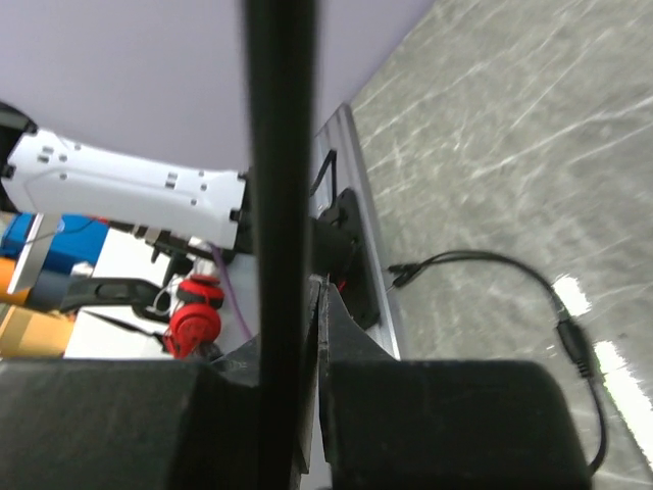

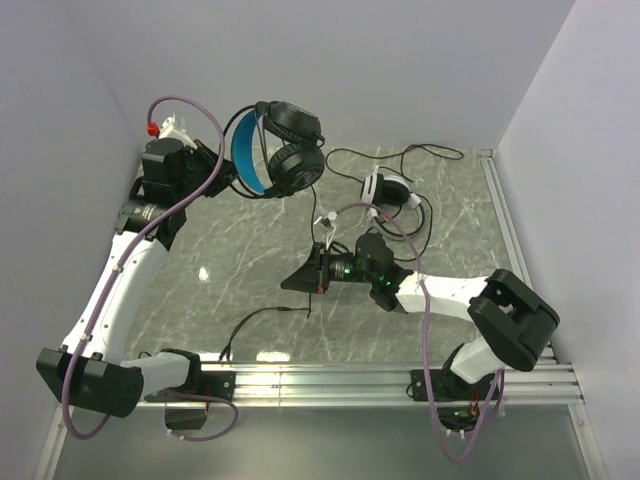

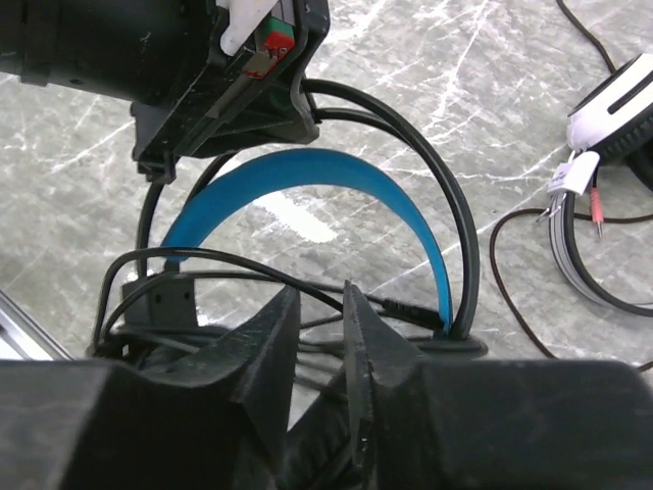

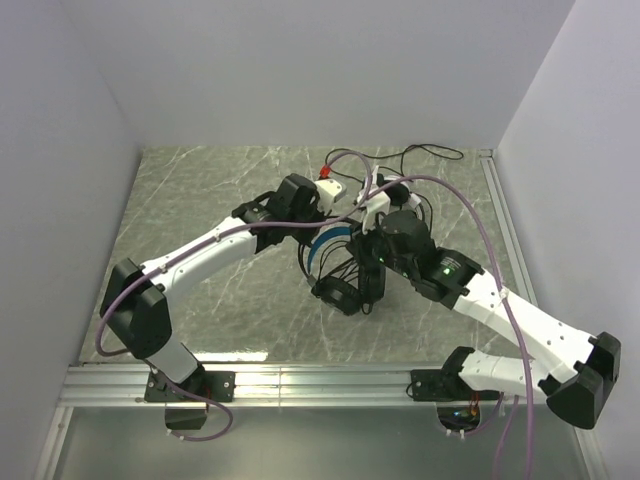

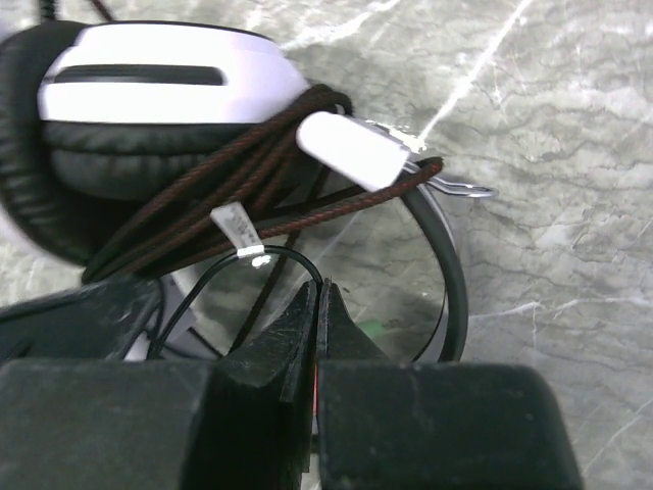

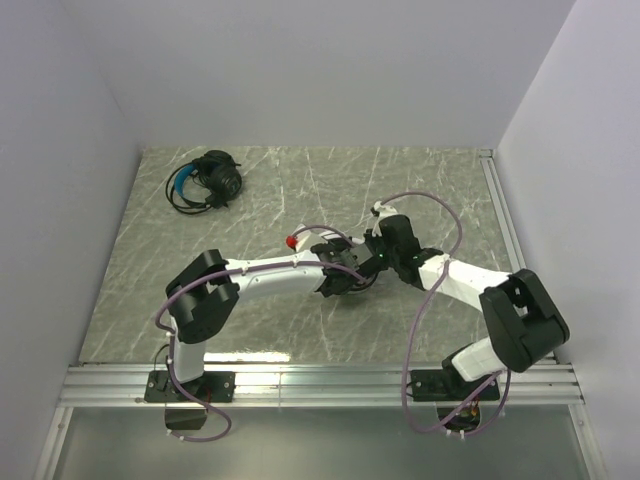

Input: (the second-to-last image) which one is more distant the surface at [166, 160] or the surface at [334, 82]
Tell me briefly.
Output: The surface at [334, 82], I'd say.
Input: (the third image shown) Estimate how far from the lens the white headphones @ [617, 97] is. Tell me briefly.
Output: 0.307 meters from the camera.
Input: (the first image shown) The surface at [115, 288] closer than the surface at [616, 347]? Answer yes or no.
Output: no
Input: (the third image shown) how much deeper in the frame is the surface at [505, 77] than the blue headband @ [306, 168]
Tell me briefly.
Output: That's about 0.205 meters.
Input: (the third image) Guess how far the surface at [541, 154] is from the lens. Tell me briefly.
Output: Around 0.389 meters.
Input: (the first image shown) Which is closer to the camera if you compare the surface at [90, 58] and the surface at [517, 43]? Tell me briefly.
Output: That would be the surface at [517, 43].
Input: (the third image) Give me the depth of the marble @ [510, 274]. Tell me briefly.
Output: 0.367 meters.
